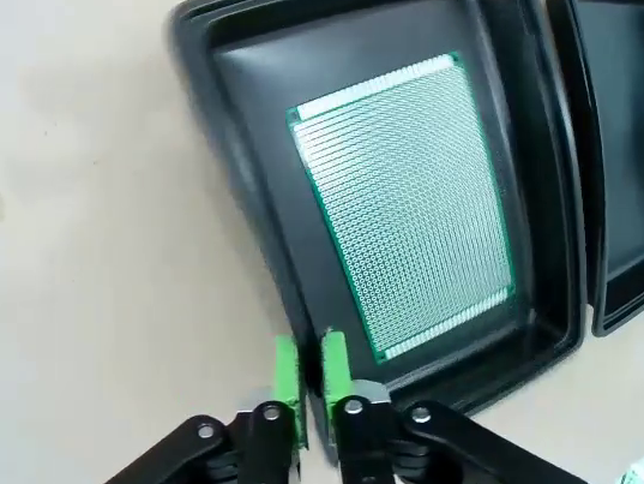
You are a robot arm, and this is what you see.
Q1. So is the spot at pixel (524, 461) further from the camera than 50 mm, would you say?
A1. Yep

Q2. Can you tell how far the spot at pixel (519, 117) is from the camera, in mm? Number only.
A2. 161

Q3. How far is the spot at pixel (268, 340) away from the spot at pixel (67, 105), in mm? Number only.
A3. 119

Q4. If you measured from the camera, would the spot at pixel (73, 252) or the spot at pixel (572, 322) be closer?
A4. spot at pixel (73, 252)

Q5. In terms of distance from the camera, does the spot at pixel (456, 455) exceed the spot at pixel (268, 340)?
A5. Nope

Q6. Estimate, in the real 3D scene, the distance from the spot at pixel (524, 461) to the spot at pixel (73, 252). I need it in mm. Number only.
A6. 157

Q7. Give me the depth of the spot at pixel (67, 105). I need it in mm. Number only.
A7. 131

